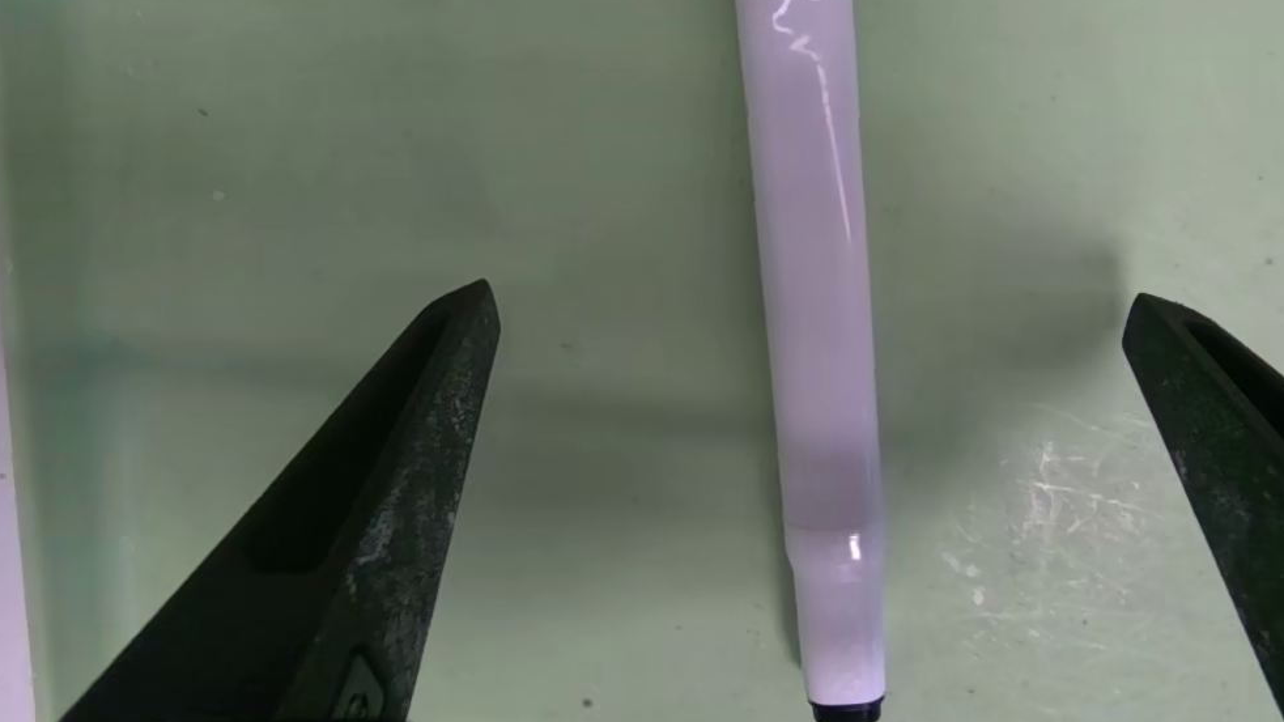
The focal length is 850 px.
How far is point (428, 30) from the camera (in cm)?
12.8
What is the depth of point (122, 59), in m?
0.129
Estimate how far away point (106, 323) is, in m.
0.138
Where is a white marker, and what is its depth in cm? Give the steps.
Pixel: (812, 260)
Edges: (763, 298), (870, 290)
Size in the image = √((870 − 763)² + (298 − 290)²) = 107 px
Physical size ≈ 1.6 cm
Distance from the camera = focal length × physical size ÷ size in the image = 850 × 1.6 ÷ 107 = 12.7 cm
